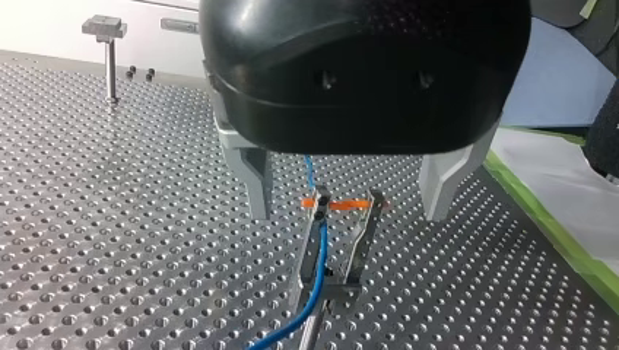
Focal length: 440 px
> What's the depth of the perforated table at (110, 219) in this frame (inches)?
16.0 in
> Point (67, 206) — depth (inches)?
16.0 in
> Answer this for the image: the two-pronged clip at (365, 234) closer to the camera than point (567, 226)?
Yep
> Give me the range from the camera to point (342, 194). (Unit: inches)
20.5 in
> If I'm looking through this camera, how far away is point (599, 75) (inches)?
43.8 in
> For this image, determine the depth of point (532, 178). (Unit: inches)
27.2 in
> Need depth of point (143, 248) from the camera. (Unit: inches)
14.8 in
